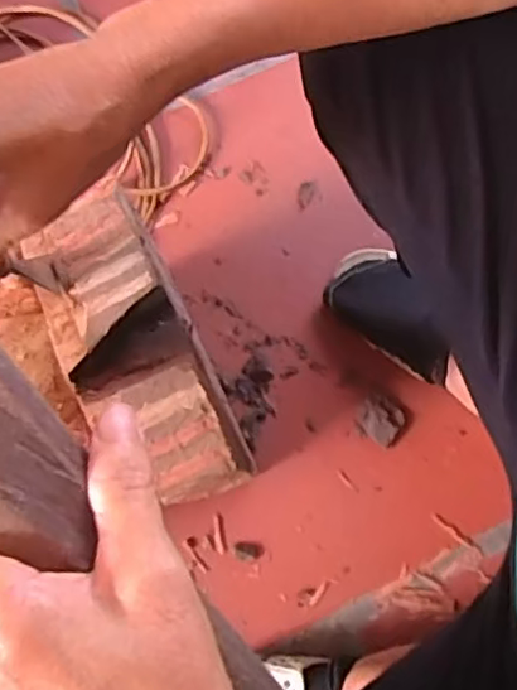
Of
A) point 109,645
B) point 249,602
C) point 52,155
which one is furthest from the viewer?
point 249,602

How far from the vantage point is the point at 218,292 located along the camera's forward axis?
0.708m

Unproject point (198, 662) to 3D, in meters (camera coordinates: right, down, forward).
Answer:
(-0.018, 0.093, 0.232)

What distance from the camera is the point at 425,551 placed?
656 millimetres

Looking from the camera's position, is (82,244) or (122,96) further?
(82,244)

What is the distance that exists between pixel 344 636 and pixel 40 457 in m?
0.475

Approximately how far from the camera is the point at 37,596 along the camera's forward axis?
0.229 m

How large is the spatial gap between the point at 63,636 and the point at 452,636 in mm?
316

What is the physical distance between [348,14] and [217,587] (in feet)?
1.652

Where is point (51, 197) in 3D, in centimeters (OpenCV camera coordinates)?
(-8.1, -5.8, 28.3)

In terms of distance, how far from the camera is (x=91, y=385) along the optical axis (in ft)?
1.395

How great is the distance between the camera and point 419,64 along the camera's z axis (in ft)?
1.102

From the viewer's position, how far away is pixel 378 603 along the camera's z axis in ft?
2.133

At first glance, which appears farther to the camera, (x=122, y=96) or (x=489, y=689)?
(x=489, y=689)

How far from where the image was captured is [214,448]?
15.40 inches

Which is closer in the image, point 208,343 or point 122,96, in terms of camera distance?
point 122,96

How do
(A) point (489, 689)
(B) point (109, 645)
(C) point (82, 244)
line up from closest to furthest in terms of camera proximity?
1. (B) point (109, 645)
2. (C) point (82, 244)
3. (A) point (489, 689)

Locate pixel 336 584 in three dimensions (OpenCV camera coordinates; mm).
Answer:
(66, 200, 655)

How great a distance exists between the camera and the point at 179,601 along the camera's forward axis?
0.235 metres

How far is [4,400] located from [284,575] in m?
0.467

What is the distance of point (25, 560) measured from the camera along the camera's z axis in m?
0.241

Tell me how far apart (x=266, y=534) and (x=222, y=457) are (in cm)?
29.5

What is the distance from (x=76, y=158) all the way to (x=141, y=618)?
0.537ft
